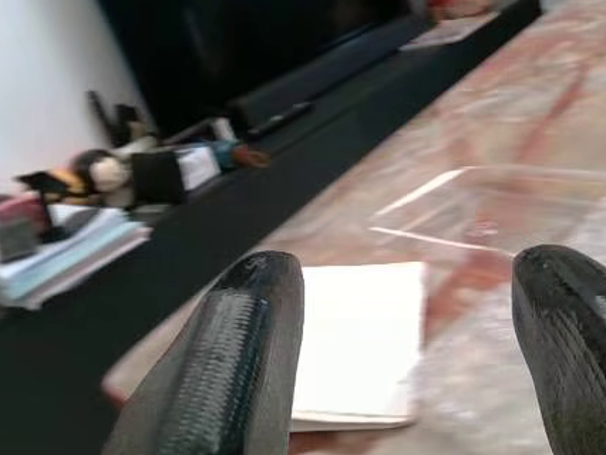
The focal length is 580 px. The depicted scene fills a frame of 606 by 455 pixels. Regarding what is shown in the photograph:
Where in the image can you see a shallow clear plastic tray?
(532, 206)

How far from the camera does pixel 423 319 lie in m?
0.263

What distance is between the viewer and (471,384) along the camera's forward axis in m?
0.217

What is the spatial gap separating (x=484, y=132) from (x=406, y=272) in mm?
218

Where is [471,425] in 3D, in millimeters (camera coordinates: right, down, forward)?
(60, 71, 201)

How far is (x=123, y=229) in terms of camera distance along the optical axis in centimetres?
99.5

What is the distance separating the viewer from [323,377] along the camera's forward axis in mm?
241

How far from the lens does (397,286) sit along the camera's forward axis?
0.284 meters

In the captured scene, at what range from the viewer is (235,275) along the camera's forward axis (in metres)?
0.084

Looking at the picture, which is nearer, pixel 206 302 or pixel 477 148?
pixel 206 302

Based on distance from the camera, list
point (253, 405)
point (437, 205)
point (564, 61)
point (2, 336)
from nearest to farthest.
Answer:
point (253, 405)
point (437, 205)
point (564, 61)
point (2, 336)

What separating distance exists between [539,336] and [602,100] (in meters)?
0.417

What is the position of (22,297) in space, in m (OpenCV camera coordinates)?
(-0.413, 0.104, 0.908)

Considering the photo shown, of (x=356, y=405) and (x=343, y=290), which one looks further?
(x=343, y=290)

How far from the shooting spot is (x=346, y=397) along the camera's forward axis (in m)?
0.229

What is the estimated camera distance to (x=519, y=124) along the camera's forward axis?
1.475ft

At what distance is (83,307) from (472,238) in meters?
0.824

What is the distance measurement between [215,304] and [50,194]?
3.337 feet
